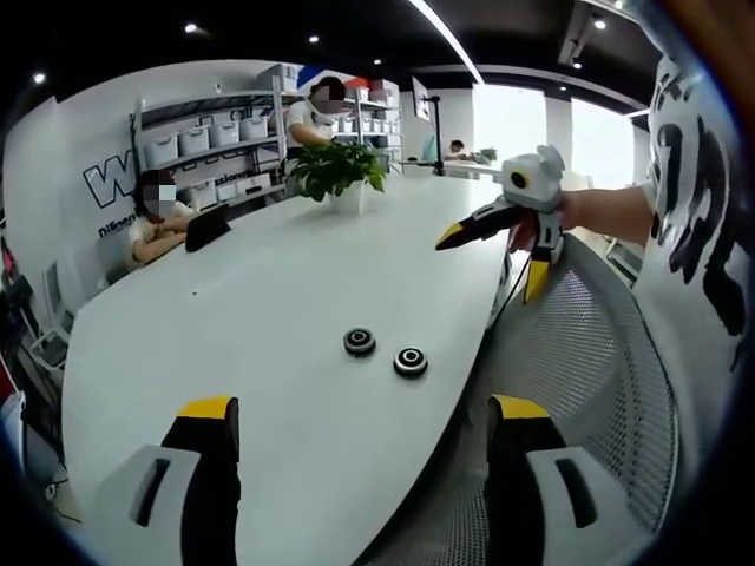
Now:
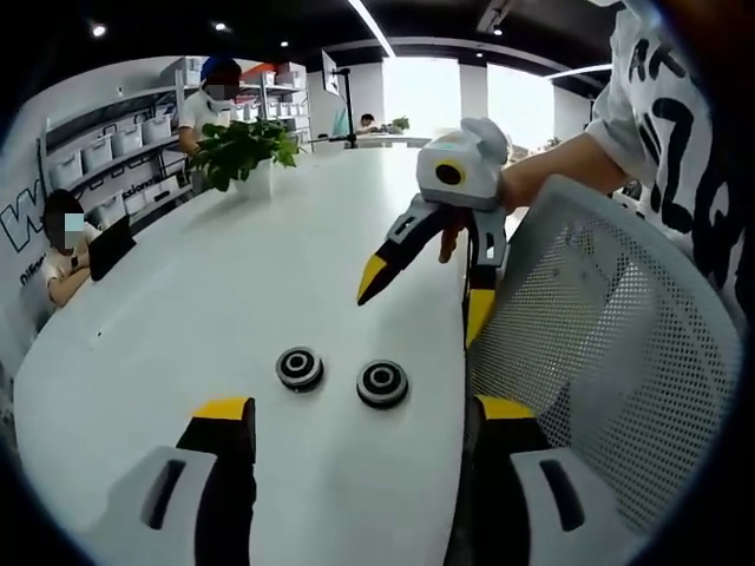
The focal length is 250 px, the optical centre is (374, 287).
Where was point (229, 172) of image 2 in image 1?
[325, 186]
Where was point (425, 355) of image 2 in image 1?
[448, 352]
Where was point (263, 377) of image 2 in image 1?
[332, 344]
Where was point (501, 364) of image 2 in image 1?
[500, 370]
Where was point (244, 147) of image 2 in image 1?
[340, 168]
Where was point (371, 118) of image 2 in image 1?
[460, 145]
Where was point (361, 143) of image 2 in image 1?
[449, 170]
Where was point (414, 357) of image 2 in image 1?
[440, 352]
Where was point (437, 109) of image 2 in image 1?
[523, 140]
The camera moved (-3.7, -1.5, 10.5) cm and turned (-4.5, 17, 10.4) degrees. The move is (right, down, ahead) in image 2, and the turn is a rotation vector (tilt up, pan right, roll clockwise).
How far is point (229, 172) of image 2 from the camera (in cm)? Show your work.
In image 1: (325, 186)
Lens distortion: too large to triangulate
Estimated depth ≈ 62.4 cm
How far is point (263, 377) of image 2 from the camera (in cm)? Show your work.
In image 1: (332, 344)
Lens distortion: too large to triangulate
Estimated depth ≈ 21.8 cm
